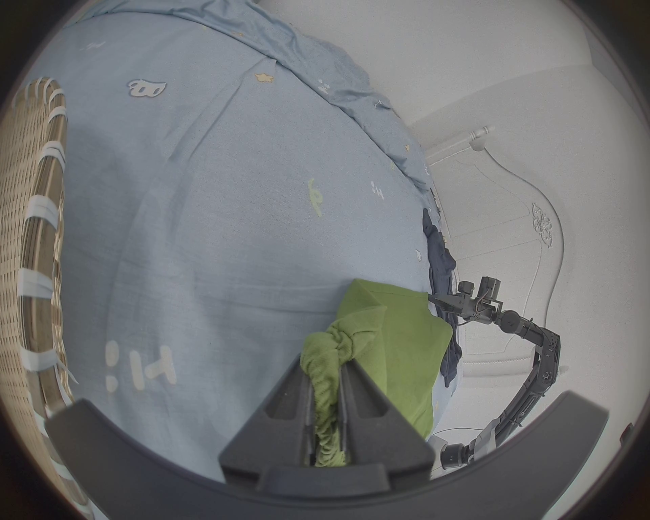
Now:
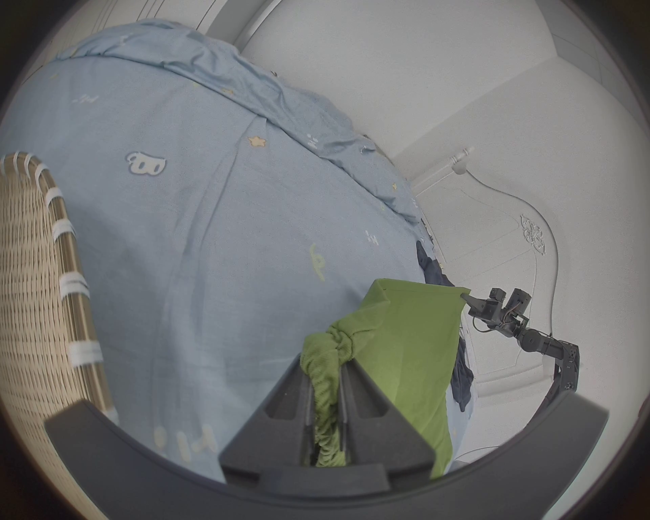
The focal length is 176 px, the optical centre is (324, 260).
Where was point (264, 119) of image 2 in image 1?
[274, 60]
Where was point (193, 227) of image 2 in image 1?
[184, 141]
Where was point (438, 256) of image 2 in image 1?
[443, 229]
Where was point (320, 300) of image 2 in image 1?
[313, 232]
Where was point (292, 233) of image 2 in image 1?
[290, 162]
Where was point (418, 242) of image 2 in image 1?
[425, 210]
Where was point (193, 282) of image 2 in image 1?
[175, 190]
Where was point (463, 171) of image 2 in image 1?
[480, 149]
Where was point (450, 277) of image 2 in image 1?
[452, 252]
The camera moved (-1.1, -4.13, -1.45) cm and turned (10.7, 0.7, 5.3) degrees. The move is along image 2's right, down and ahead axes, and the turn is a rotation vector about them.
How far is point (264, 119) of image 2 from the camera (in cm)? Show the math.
Same point in image 1: (274, 60)
Lens distortion: too large to triangulate
Depth by eye ≈ 31.0 cm
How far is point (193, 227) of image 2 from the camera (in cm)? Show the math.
Same point in image 1: (184, 141)
Lens distortion: too large to triangulate
Depth by eye ≈ 14.1 cm
